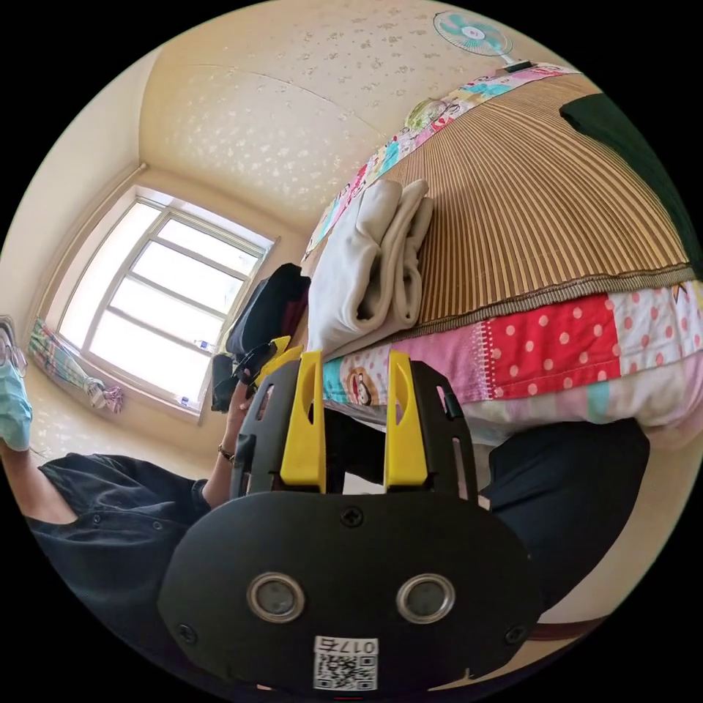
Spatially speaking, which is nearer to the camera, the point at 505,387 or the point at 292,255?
the point at 505,387

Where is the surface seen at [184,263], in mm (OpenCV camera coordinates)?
(-2168, -1239, 1943)

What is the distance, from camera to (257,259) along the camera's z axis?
98.49 inches

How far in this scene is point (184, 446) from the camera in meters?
1.681

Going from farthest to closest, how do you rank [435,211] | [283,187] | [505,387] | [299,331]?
[283,187]
[299,331]
[435,211]
[505,387]

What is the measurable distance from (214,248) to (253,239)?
0.574 metres

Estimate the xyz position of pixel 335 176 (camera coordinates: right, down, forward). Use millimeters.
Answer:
(-181, -1973, 1685)

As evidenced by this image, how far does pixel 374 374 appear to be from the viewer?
1.092ft

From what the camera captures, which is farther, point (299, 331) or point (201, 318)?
point (201, 318)

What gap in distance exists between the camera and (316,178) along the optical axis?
173.5 centimetres

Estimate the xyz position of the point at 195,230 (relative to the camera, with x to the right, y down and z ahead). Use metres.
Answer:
(-2.194, -1.802, 2.020)

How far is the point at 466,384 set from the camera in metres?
0.215

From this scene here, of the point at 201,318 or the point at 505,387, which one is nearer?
the point at 505,387

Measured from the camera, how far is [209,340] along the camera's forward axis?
2101mm

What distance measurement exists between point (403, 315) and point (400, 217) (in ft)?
0.575

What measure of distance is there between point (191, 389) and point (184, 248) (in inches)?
72.54

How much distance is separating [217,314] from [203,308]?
19.6 cm

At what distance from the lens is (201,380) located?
1.995 meters

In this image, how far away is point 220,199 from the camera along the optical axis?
1.924 m

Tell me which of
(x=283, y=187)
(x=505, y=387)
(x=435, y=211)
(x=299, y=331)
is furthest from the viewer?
(x=283, y=187)

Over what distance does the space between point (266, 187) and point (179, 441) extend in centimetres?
314.8

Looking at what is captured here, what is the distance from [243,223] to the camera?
7.017 ft

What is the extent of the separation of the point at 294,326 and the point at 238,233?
2.394 meters
